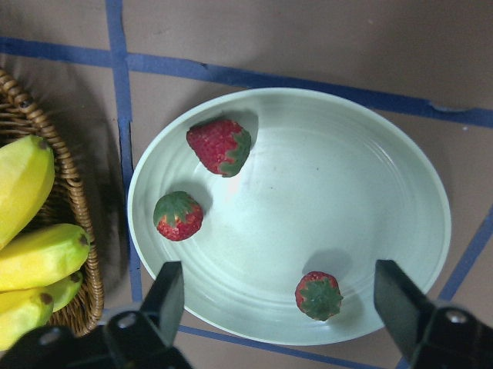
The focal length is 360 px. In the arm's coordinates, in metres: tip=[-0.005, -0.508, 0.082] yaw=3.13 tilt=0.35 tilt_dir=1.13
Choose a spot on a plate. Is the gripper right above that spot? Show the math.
Plate: at (334, 192)
Spot straight below the gripper: (290, 185)
Offset right in the picture ≈ 0.027 m
Offset up in the picture ≈ -0.004 m
Picture right, in the arm's axes = (cos(yaw), sin(yaw)) = (cos(3.13), sin(3.13)) = (-1.000, 0.012)
Picture up, in the arm's axes = (-sin(yaw), cos(yaw)) = (-0.012, -1.000)
Move = offset right × picture right + offset up × picture up = 0.027 × (-1.000, 0.012) + (-0.004) × (-0.012, -1.000) = (-0.027, 0.004) m
New position = tip + move = (-0.005, -0.508) + (-0.027, 0.004) = (-0.032, -0.504) m
Length of the move = √((-0.027)² + 0.004²) = 0.027 m
Lined up (within 0.02 m)? 0.027 ≥ 0.02, so no
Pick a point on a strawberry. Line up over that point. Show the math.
Strawberry: at (221, 142)
Spot straight below the gripper: (290, 185)
Offset right in the picture ≈ -0.036 m
Offset up in the picture ≈ 0.038 m
Picture right, in the arm's axes = (cos(yaw), sin(yaw)) = (cos(3.13), sin(3.13)) = (-1.000, 0.012)
Picture up, in the arm's axes = (-sin(yaw), cos(yaw)) = (-0.012, -1.000)
Move = offset right × picture right + offset up × picture up = -0.036 × (-1.000, 0.012) + 0.038 × (-0.012, -1.000) = (0.036, -0.038) m
New position = tip + move = (-0.005, -0.508) + (0.036, -0.038) = (0.031, -0.546) m
Length of the move = √(0.036² + (-0.038)²) = 0.052 m
Lined up before the move (within 0.02 m)? 0.052 ≥ 0.02, so no
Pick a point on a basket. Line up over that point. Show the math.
Basket: at (88, 309)
Spot straight below the gripper: (290, 185)
Offset right in the picture ≈ -0.151 m
Offset up in the picture ≈ -0.106 m
Picture right, in the arm's axes = (cos(yaw), sin(yaw)) = (cos(3.13), sin(3.13)) = (-1.000, 0.012)
Picture up, in the arm's axes = (-sin(yaw), cos(yaw)) = (-0.012, -1.000)
Move = offset right × picture right + offset up × picture up = -0.151 × (-1.000, 0.012) + (-0.106) × (-0.012, -1.000) = (0.152, 0.104) m
New position = tip + move = (-0.005, -0.508) + (0.152, 0.104) = (0.147, -0.404) m
Length of the move = √(0.152² + 0.104²) = 0.184 m
Lined up before the move (within 0.02 m)? 0.184 ≥ 0.02, so no
